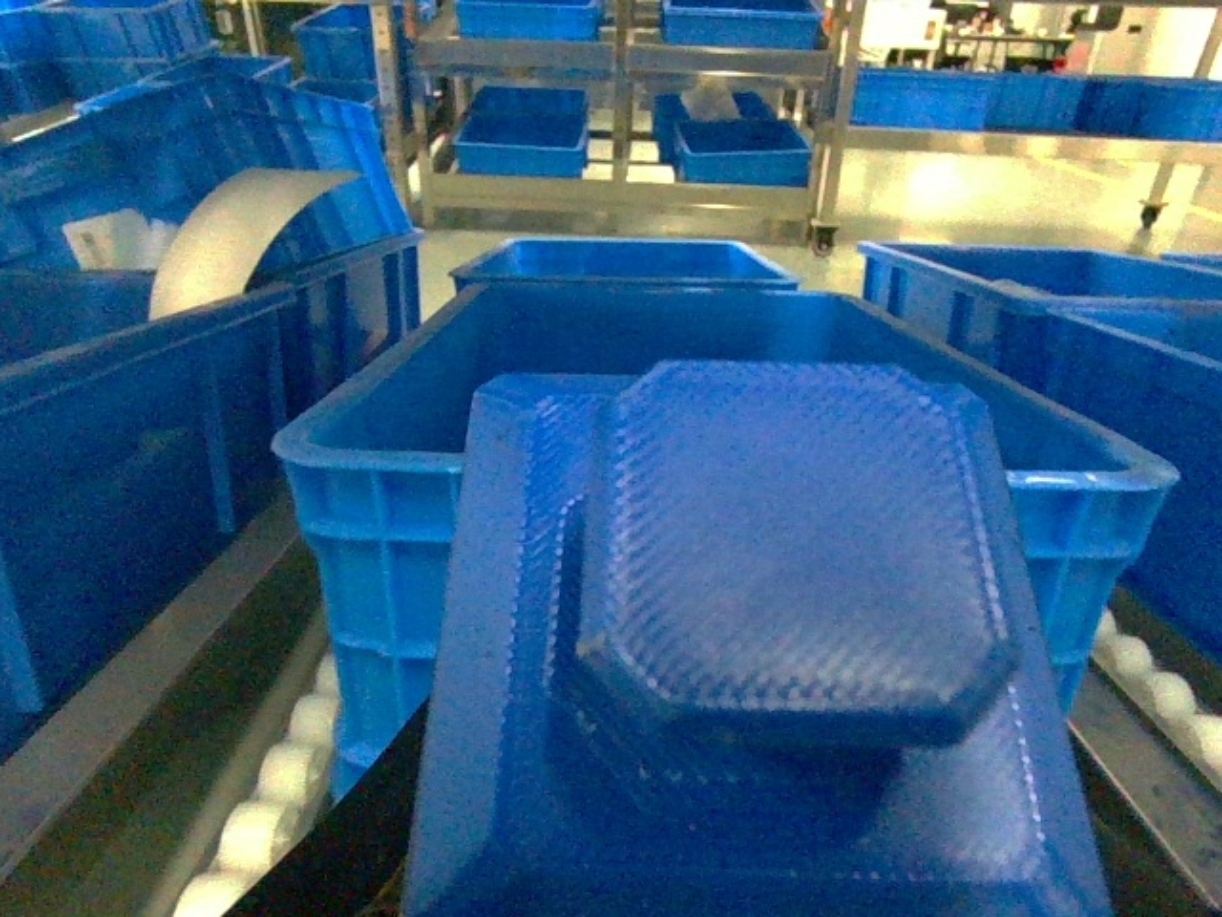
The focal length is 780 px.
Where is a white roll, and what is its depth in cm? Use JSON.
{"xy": [256, 835], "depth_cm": 31.7}
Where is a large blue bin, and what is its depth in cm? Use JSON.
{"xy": [371, 495], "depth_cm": 25.9}
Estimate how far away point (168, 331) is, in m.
0.449
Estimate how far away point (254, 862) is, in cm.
31.0
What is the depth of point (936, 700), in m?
0.062
